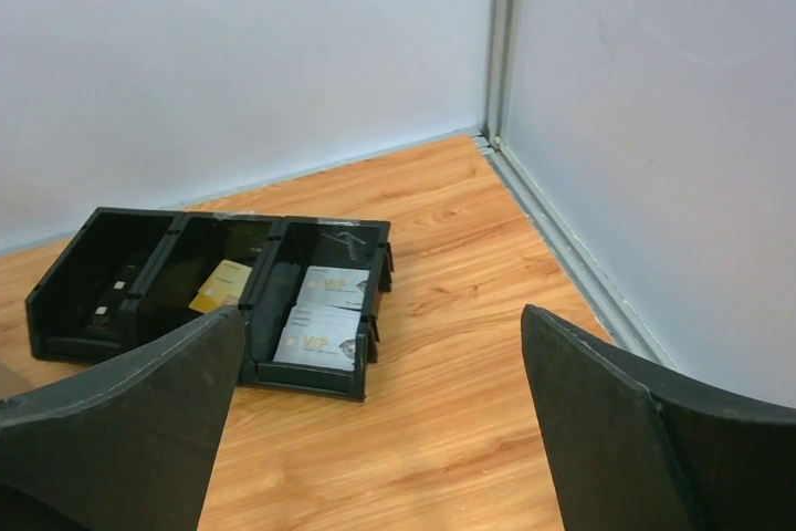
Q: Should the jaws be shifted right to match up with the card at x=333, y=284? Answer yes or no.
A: no
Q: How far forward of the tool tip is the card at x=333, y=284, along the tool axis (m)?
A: 0.249
